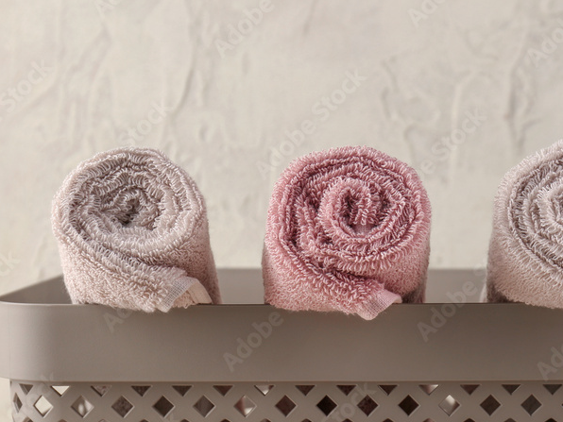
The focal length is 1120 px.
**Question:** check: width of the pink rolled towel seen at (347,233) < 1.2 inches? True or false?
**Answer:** False

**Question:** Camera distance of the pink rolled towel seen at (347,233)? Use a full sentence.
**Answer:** The depth of the pink rolled towel seen at (347,233) is 15.9 inches.

